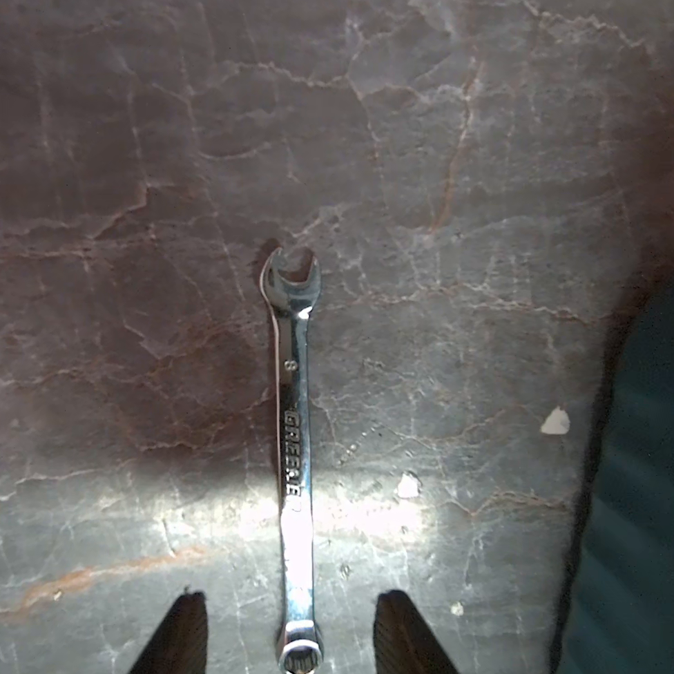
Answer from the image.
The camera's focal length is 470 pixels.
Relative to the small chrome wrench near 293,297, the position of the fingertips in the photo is lower.
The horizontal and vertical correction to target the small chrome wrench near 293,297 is 0 centimetres to the right and 4 centimetres up.
